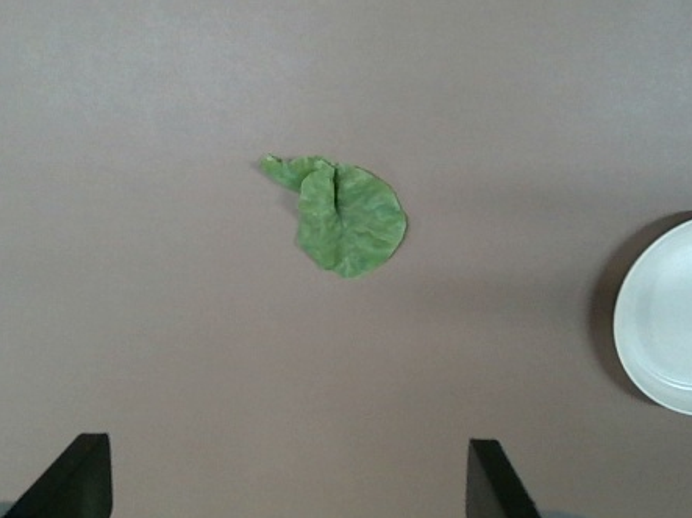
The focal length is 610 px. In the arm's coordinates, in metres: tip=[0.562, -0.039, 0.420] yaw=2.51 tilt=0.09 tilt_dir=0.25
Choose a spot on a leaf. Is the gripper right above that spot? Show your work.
Leaf: pixel (352, 219)
Going straight down, the gripper lands at: (342, 237)
Offset right in the picture: about 0.009 m
Offset up in the picture: about 0.018 m
Picture right, in the arm's axes = (cos(yaw), sin(yaw)) = (cos(2.51), sin(2.51)) = (-0.807, 0.590)
Picture up, in the arm's axes = (-sin(yaw), cos(yaw)) = (-0.590, -0.807)
Move = offset right * picture right + offset up * picture up = 0.009 * (-0.807, 0.590) + 0.018 * (-0.590, -0.807) = (-0.018, -0.009) m
Target = tip + move = (0.562, -0.039) + (-0.018, -0.009) = (0.544, -0.048) m
Distance to move = sqrt((-0.018)^2 + (-0.009)^2) = 0.02012 m
Lined up (within 0.02 m)? 0.02012 >= 0.02, so no
